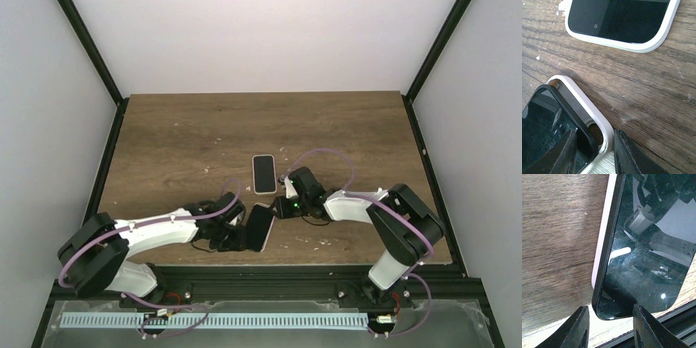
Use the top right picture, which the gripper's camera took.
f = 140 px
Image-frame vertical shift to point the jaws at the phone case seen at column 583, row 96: up
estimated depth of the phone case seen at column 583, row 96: 105mm
